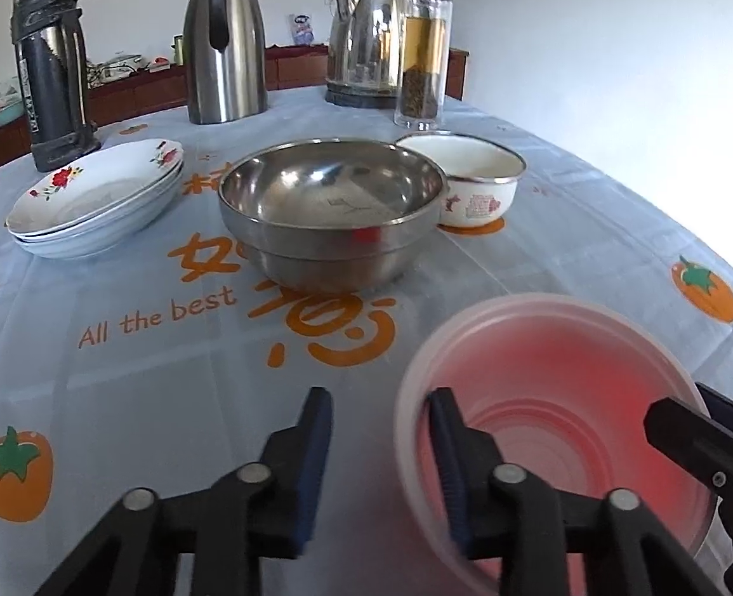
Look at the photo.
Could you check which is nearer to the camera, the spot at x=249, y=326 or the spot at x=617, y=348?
The spot at x=617, y=348

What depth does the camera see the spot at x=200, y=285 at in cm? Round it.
Around 23 centimeters

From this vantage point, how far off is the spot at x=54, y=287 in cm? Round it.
Around 22 centimeters

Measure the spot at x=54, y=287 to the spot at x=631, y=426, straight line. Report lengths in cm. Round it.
Around 36 centimeters

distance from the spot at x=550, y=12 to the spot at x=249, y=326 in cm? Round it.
Around 212 centimeters

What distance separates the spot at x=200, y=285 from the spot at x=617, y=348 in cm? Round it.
Around 23 centimeters

